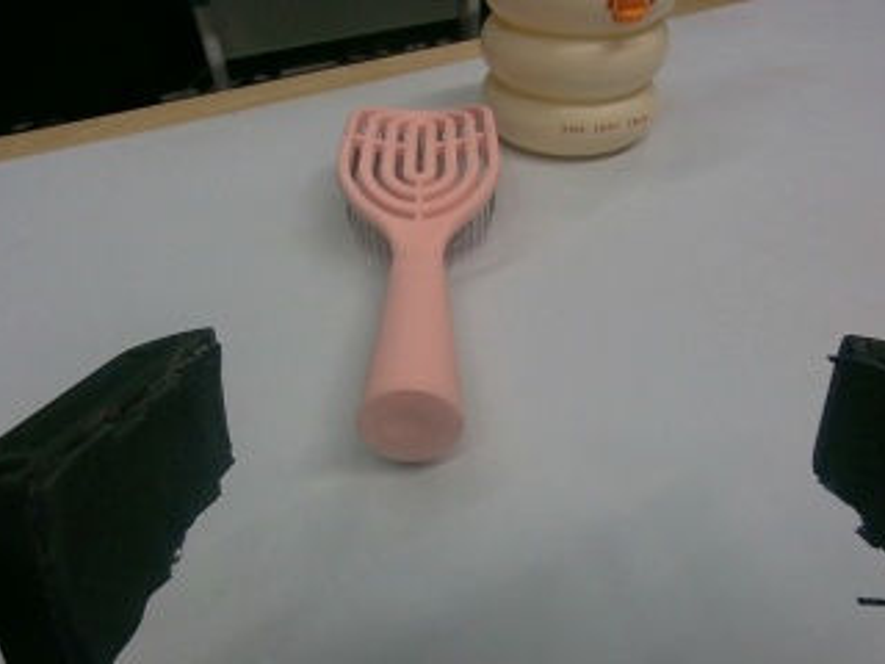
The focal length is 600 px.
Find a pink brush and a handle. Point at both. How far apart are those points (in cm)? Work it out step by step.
Pink brush: at (418, 156), depth ~ 27.6 cm
Handle: at (410, 410), depth ~ 16.6 cm
Offset across the image ~ 10.3 cm
Depth offset = 27.6 - 16.6 = 11.0 cm
Straight-line distance = sqrt(offset across the image**2 + depth offset**2) = sqrt(10.3**2 + 11.0**2) = 15.1 cm
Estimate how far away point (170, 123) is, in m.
0.428
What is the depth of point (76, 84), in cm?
151.1
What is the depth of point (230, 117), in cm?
38.6
